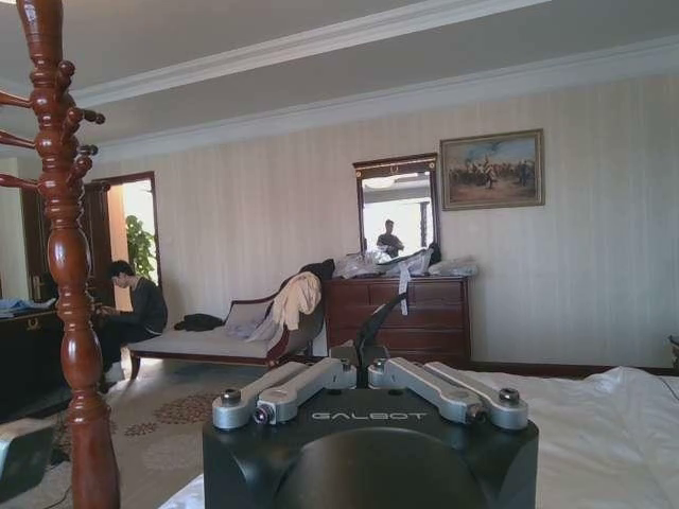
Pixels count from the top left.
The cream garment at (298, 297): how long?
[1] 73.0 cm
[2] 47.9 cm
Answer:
2
